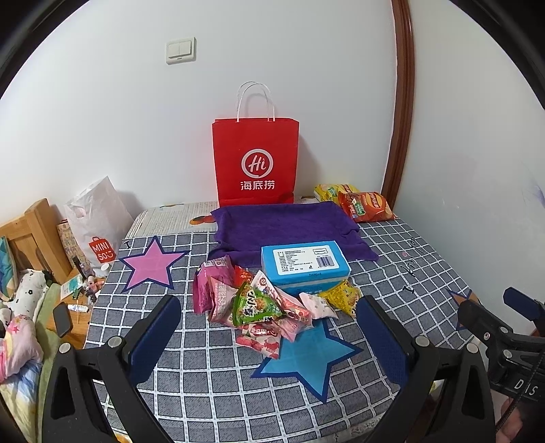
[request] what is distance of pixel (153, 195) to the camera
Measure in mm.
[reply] 628
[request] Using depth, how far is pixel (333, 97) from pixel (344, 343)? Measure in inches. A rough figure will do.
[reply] 27
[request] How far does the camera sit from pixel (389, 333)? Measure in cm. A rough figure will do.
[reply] 7
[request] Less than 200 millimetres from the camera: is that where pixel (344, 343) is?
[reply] No
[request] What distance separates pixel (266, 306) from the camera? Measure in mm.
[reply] 291
